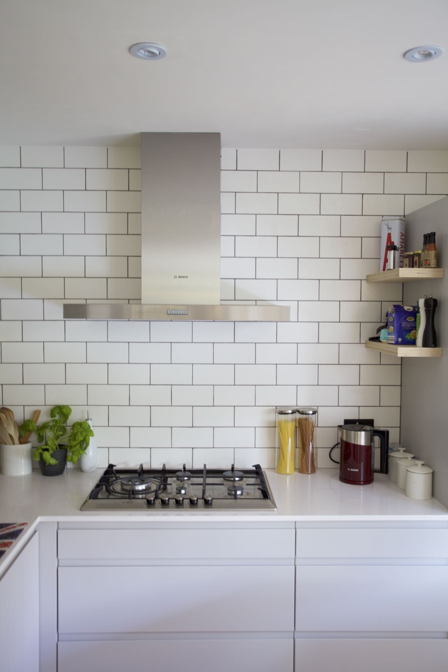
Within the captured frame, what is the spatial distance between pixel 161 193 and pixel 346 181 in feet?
3.07

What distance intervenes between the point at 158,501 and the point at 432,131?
1961mm

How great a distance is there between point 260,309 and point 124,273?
792 mm

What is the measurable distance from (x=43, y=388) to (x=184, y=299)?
0.90 meters

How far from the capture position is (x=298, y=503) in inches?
81.1

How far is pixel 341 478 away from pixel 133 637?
1.10 meters

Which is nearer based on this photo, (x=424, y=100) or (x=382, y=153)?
(x=424, y=100)

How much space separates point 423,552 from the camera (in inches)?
77.5

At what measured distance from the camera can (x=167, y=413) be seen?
2.50m

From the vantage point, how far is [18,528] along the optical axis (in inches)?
70.3

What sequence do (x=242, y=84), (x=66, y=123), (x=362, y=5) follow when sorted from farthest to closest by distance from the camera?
(x=66, y=123), (x=242, y=84), (x=362, y=5)

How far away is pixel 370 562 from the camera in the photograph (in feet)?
6.48

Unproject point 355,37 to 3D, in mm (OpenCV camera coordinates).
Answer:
(372, -845, 1433)

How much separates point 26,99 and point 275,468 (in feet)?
6.37

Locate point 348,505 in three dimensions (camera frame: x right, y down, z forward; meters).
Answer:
(0.50, 0.69, 2.05)

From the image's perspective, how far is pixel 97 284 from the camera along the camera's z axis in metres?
2.48

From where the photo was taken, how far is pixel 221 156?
2.34 metres

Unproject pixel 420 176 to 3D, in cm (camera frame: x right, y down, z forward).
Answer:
(96, -78, 248)

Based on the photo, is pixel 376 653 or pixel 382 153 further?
pixel 382 153

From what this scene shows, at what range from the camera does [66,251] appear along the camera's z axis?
8.10ft

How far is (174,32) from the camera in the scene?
141 centimetres

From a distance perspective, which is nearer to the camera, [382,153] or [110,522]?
[110,522]

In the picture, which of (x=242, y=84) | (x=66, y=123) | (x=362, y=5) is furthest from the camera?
(x=66, y=123)
